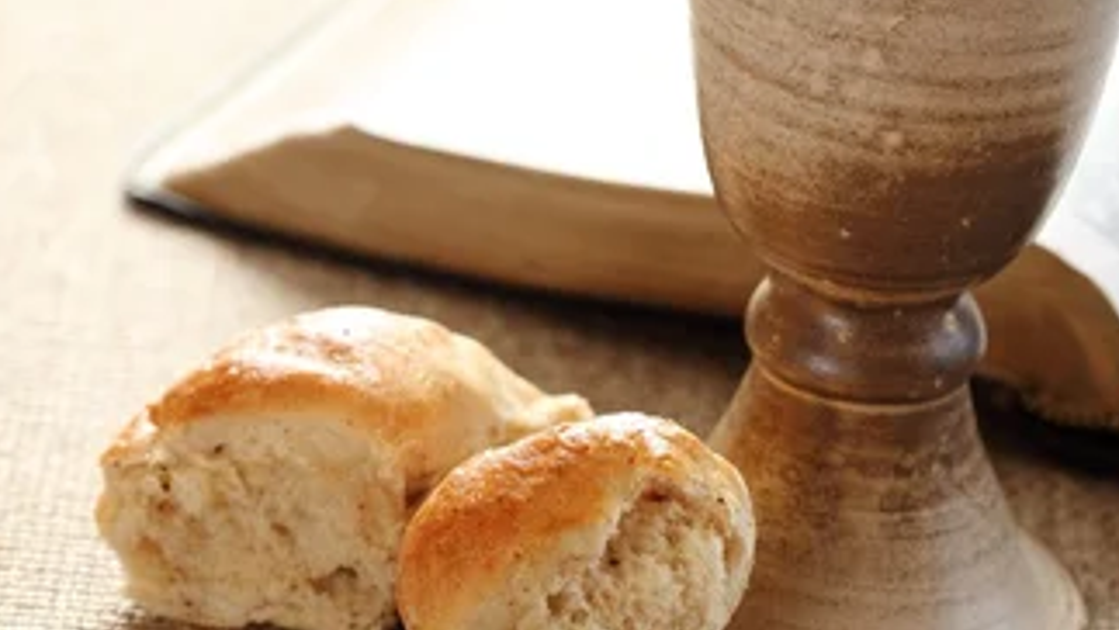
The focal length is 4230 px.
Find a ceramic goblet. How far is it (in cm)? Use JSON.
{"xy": [899, 147], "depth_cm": 63.9}
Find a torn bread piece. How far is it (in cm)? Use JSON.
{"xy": [303, 469], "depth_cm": 68.2}
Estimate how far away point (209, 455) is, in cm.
68.5
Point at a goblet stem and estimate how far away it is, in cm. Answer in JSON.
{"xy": [878, 527], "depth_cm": 68.6}
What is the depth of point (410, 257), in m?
0.811
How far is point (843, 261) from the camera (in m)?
0.660
